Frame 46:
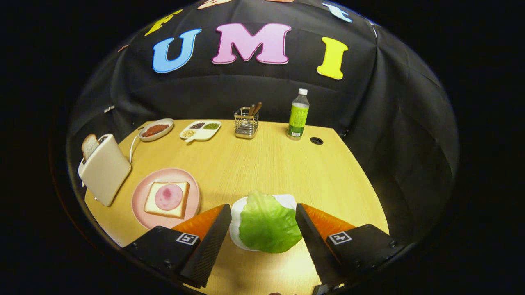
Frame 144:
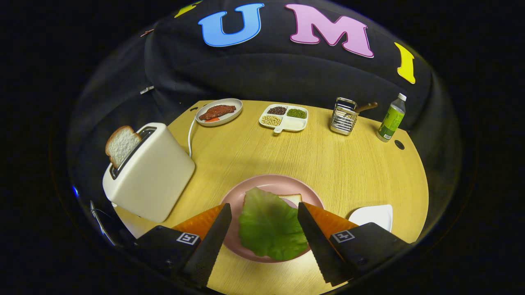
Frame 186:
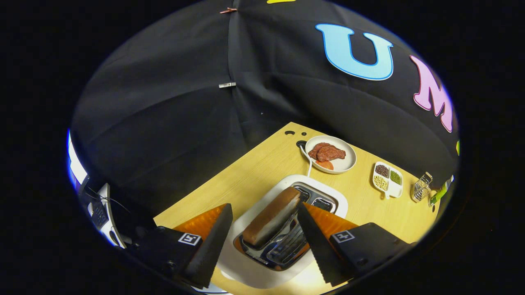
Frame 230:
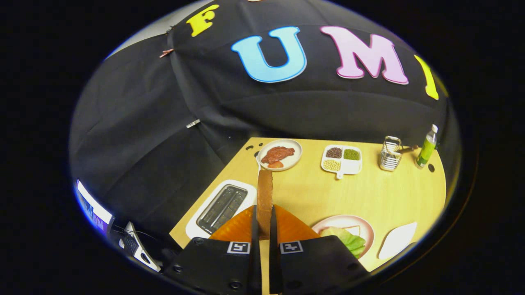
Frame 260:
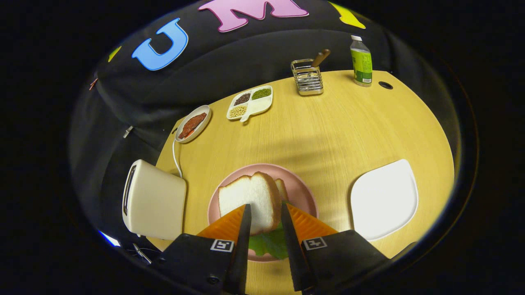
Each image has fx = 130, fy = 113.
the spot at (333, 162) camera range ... 0.23 m.
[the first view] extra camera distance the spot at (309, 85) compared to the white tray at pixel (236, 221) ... 0.36 m.
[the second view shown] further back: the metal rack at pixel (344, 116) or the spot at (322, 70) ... The spot at (322, 70).
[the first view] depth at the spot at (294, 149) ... 0.47 m.
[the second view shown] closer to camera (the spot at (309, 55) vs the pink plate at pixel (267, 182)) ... The pink plate at pixel (267, 182).
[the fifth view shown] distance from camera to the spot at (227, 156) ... 0.34 m.
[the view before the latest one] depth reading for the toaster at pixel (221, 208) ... 0.26 m.
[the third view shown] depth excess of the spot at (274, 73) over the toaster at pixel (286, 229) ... 0.46 m.
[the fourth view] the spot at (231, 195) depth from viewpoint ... 0.29 m.
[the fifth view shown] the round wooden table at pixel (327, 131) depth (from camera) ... 0.27 m.
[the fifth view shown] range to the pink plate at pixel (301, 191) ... 0.20 m.
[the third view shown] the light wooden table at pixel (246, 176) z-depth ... 0.43 m.
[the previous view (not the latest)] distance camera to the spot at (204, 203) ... 0.27 m.
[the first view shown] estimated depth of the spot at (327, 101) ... 0.65 m.
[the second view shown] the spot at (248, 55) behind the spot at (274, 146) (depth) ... 0.07 m.
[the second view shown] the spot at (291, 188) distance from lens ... 0.26 m.
